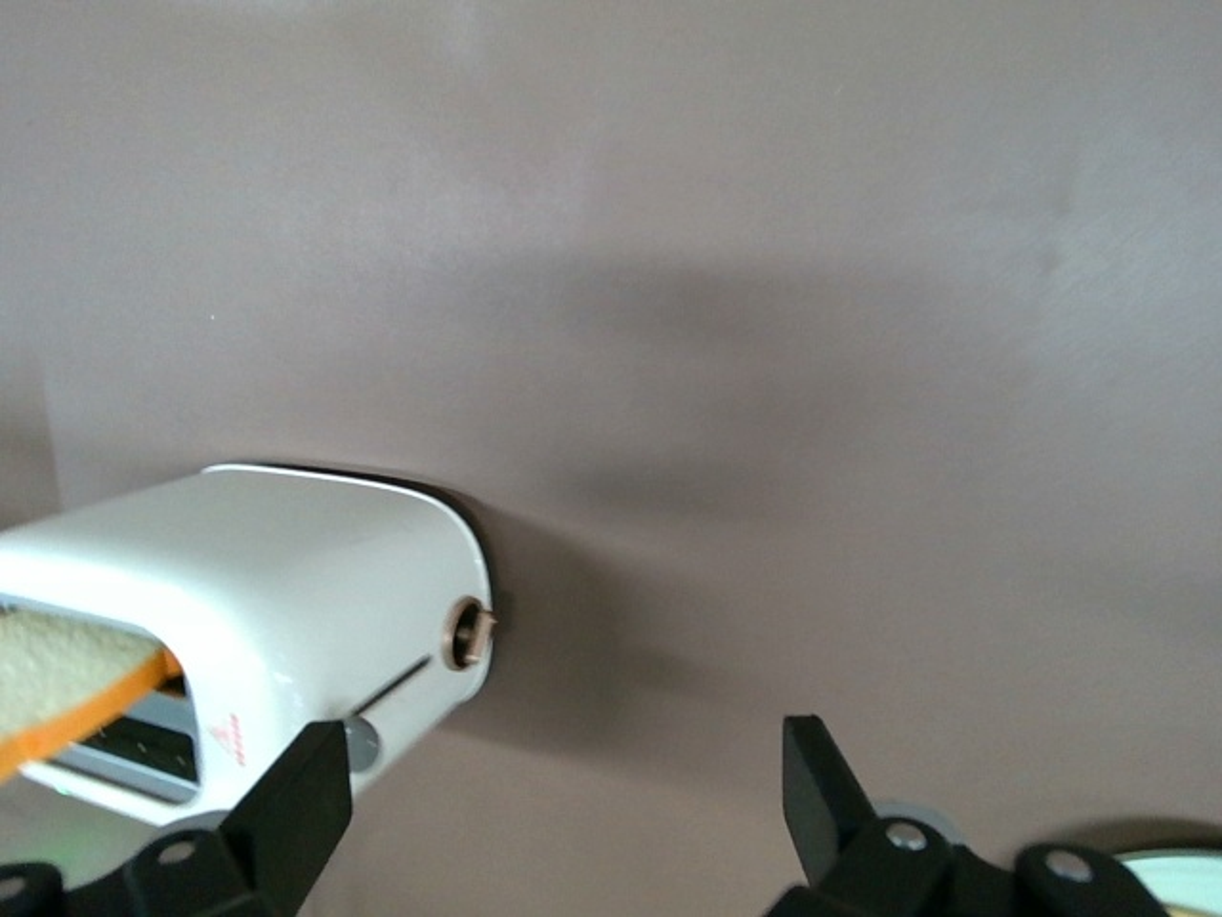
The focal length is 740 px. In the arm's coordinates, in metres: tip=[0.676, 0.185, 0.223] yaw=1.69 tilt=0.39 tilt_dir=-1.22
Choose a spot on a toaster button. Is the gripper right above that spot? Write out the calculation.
Toaster button: at (468, 633)
Going straight down, the gripper lands at: (772, 475)
Gap right in the image ≈ -0.152 m
Gap up in the image ≈ -0.089 m
Image right, in the arm's axes = (cos(yaw), sin(yaw)) = (cos(1.69), sin(1.69)) = (-0.119, 0.993)
Image up, in the arm's axes = (-sin(yaw), cos(yaw)) = (-0.993, -0.119)
Move = gap right · image right + gap up · image up = -0.152 · (-0.119, 0.993) + (-0.089) · (-0.993, -0.119) = (0.106, -0.140) m
Target = tip + move = (0.676, 0.185) + (0.106, -0.140) = (0.782, 0.045) m
Distance to move = √(0.106² + (-0.140)²) = 0.176 m
Lined up (within 0.02 m)? 0.176 ≥ 0.02, so no
